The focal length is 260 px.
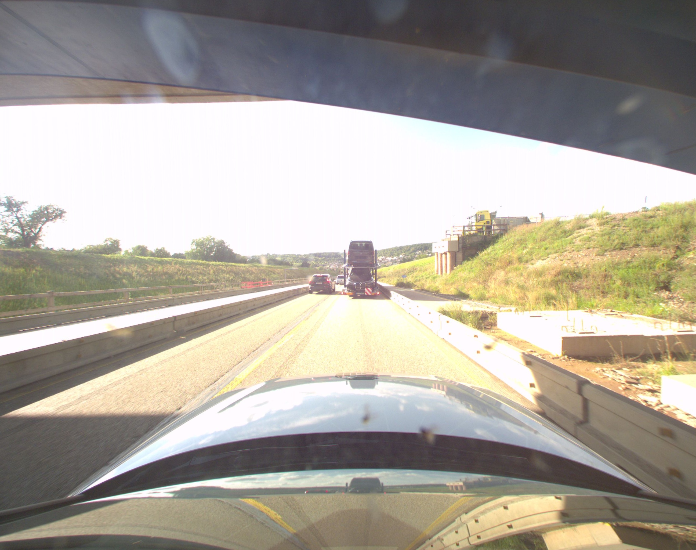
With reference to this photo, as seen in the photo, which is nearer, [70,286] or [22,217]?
[70,286]

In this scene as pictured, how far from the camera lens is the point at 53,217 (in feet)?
184

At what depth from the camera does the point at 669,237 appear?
1352cm

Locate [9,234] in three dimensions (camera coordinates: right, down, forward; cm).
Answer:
(-6952, -778, 5271)

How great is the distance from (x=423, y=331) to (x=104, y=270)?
63955 millimetres

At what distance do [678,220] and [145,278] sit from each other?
73577mm

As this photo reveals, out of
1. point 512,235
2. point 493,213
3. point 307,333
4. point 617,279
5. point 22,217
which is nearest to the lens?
point 307,333

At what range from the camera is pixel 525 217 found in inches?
1330

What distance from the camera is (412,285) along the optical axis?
92.0 ft

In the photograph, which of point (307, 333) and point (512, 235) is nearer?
point (307, 333)

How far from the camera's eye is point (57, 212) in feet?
183

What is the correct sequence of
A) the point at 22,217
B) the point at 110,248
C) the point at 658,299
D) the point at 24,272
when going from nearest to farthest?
the point at 658,299 < the point at 24,272 < the point at 22,217 < the point at 110,248

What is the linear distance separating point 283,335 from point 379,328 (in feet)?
8.42

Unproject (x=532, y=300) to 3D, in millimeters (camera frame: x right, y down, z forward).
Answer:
(8063, 1178, 11671)

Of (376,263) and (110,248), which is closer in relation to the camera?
(376,263)

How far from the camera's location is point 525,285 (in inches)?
552

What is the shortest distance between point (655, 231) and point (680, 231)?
2.80ft

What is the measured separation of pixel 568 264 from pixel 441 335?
13448 mm

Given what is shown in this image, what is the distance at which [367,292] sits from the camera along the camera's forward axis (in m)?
16.4

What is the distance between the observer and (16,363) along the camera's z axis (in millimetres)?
3632

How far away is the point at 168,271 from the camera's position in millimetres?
64919

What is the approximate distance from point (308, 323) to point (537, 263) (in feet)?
47.2

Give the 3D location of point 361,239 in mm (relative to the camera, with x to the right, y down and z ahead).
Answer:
(563, -2196, 17228)
